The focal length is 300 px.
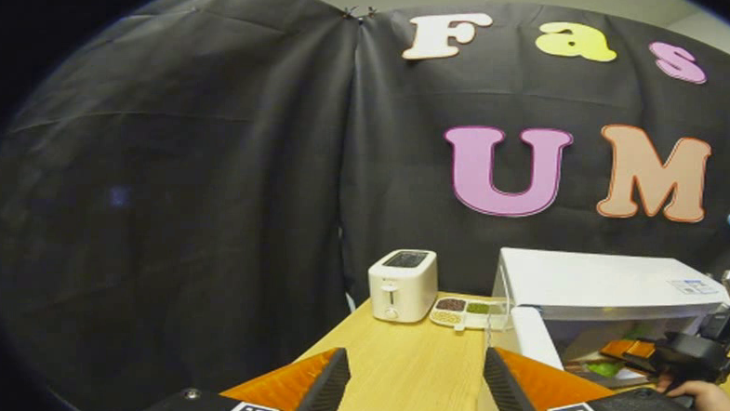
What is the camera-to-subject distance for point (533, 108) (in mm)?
623

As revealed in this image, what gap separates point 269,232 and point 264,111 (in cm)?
34.8

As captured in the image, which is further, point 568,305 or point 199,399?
point 568,305

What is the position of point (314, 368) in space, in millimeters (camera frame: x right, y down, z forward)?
(-26, 81, 113)

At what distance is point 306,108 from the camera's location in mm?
777

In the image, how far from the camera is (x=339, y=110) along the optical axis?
0.838 meters

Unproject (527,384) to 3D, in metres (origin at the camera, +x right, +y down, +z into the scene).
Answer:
(0.062, 0.080, 0.084)

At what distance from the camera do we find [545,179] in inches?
24.62

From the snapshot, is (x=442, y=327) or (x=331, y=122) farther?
(x=331, y=122)

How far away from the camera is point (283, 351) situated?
2.531 feet

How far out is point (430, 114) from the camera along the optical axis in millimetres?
765

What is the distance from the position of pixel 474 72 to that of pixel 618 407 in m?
0.830

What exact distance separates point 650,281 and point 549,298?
0.233 m

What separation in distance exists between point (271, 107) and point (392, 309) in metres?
0.619

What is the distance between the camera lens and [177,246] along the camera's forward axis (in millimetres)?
535

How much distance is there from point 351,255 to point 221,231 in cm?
39.6

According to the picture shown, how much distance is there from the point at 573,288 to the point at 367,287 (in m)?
0.633

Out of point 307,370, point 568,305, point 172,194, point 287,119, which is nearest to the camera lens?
point 307,370

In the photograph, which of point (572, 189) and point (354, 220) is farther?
point (354, 220)

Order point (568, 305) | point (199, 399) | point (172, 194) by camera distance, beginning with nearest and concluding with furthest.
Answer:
point (199, 399)
point (568, 305)
point (172, 194)

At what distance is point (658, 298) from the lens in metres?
0.237

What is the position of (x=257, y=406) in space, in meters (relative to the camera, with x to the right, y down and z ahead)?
(-0.038, 0.069, 0.069)

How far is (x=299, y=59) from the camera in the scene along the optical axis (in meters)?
0.719
